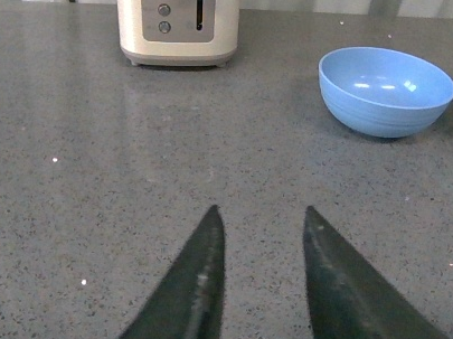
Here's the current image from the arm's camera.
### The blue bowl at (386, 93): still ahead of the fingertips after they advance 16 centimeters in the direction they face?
yes

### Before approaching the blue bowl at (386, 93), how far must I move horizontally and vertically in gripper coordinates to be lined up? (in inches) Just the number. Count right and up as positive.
[7.3, -5.9]

